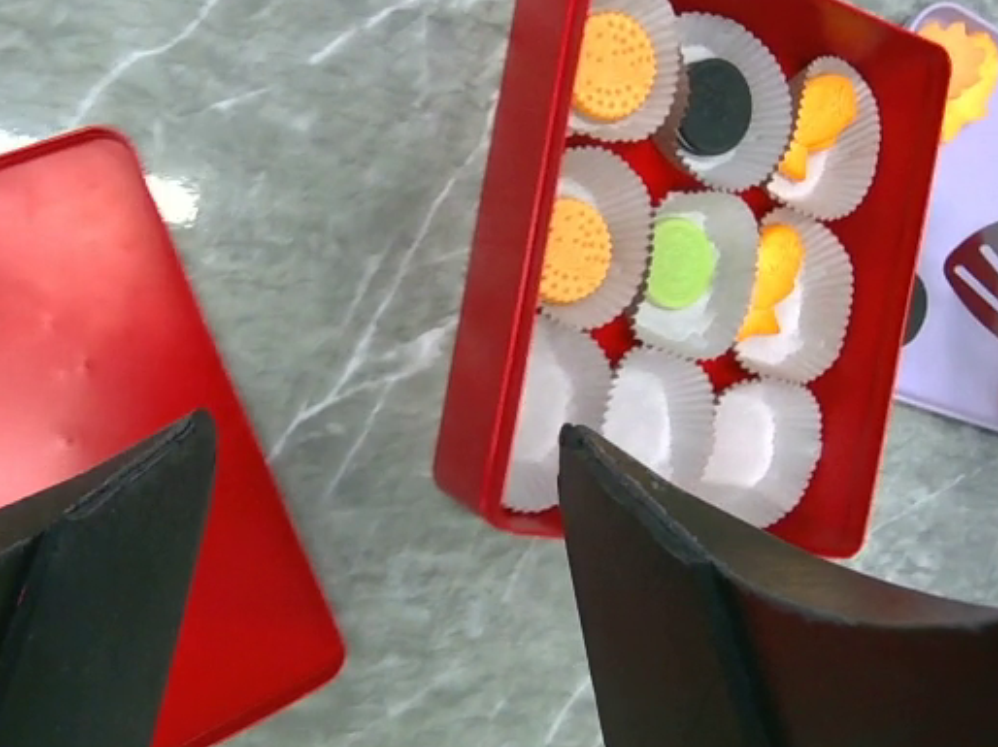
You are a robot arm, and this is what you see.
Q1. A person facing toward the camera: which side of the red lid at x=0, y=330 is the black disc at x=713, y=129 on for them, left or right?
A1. Left

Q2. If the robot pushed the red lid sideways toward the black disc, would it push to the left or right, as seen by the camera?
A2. Right

